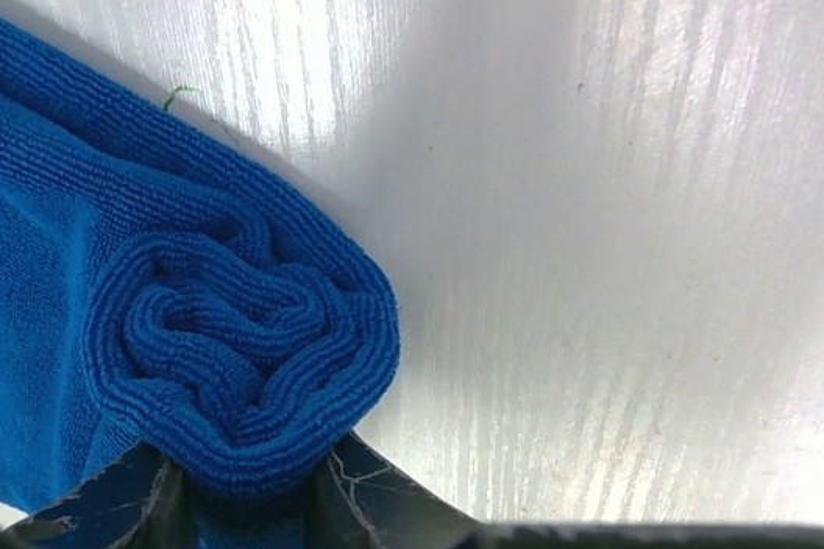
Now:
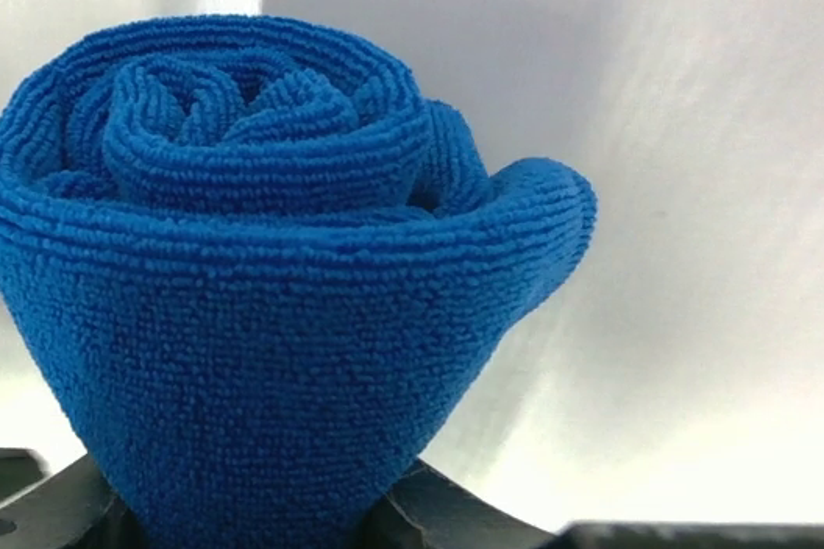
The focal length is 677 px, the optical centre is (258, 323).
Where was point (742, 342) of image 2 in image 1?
[744, 208]
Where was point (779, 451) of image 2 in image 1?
out of view
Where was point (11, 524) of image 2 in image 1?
on the gripper
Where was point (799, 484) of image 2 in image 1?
out of view
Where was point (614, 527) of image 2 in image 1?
on the gripper
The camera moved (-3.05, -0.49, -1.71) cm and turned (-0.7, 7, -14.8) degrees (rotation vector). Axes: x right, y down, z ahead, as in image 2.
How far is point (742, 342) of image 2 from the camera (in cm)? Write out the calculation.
In image 1: (744, 208)
Lens distortion: small
With the camera's turn undone = (744, 208) rotated by (0.7, -7, 14.8) degrees = (642, 317)
Shift in x = 642 - 742 = -100 px
Pixels from centre = 642 - 258 = 384 px
Depth = (focal length · move right - pixels from centre · move ahead) / shift = (677 · (-3.05) - 384 · (-1.71)) / (-100) = (-2064.85 - (-656.64)) / (-100) = -1408.21 / (-100) = 14.1 cm
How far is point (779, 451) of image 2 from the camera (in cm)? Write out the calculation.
In image 1: out of view, so can't triangulate
Depth by eye ≈ 14.8 cm
